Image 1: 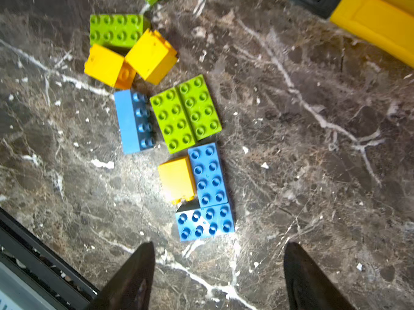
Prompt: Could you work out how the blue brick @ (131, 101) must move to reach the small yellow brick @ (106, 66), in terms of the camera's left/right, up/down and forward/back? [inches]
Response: 1.0 inches left, 1.4 inches up, 0.0 inches forward

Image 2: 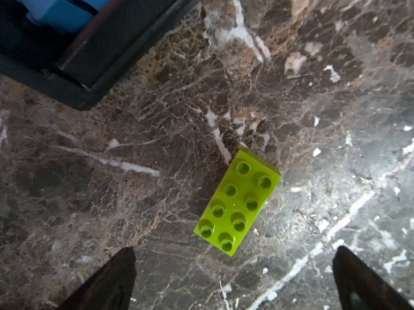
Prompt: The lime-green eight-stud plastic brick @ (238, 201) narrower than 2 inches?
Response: yep

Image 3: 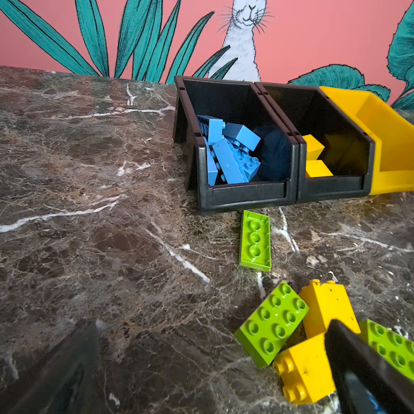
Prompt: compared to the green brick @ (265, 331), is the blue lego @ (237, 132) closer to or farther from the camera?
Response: farther

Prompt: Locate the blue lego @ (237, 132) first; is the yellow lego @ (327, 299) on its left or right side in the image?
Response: right

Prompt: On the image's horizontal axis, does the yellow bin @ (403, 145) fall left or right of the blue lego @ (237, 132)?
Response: right

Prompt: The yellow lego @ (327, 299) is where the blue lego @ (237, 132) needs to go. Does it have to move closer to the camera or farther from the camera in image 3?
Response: closer

